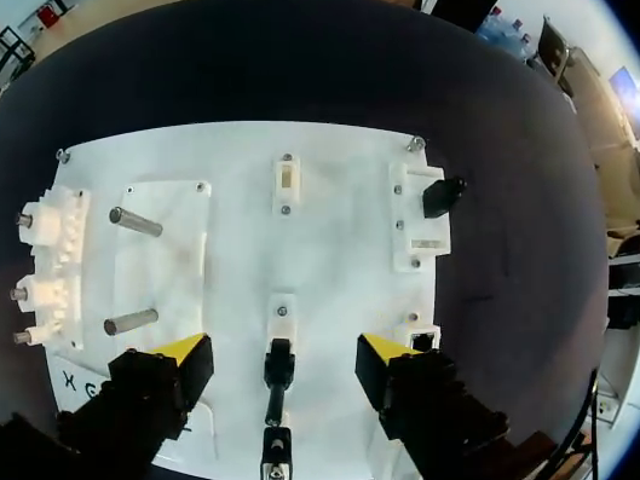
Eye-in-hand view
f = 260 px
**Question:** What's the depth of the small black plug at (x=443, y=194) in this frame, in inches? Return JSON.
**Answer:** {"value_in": 4.3}

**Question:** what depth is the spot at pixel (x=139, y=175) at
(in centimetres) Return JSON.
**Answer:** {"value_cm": 13.5}

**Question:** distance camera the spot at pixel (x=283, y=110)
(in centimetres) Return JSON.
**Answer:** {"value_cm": 15.6}

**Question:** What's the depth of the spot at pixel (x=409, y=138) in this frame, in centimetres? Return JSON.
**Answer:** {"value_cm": 16.0}

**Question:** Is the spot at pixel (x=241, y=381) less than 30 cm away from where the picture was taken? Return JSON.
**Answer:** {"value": true}

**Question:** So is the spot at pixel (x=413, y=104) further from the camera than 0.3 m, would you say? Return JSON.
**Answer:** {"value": false}

